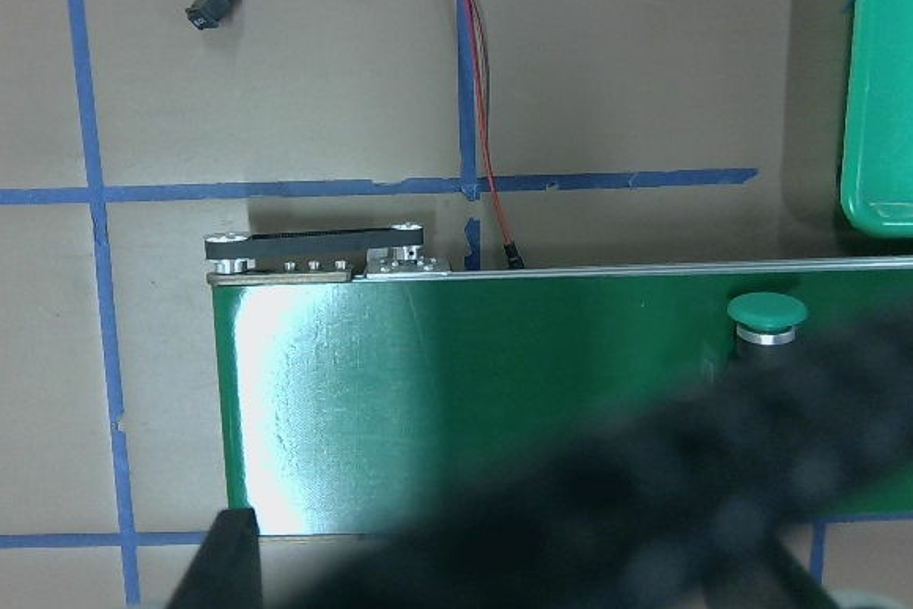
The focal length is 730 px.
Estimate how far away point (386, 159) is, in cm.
47.0
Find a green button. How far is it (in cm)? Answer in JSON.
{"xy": [765, 312], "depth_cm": 39.4}
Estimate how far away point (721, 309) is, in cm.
40.7
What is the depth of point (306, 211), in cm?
47.4
